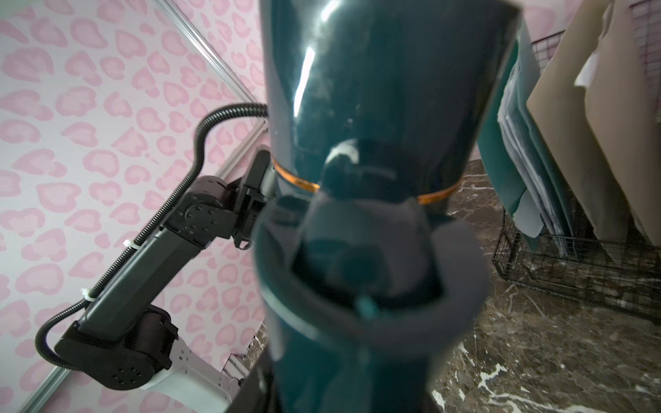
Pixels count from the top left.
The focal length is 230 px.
Based on this photo, what's the distance between the spot at 228,73 and the spot at 568,328?
A. 41.7 inches B. 19.0 inches
Answer: A
Is the spot at 505,255 or the spot at 563,180 the nearer one?
A. the spot at 505,255 B. the spot at 563,180
Answer: B
Straight-line distance, the spot at 214,269 to the spot at 563,180?
A. 50.9 inches B. 34.8 inches
Answer: B
Is the distance from the camera to the spot at 145,23 greater than the distance to the spot at 568,328?
A. Yes B. No
Answer: A
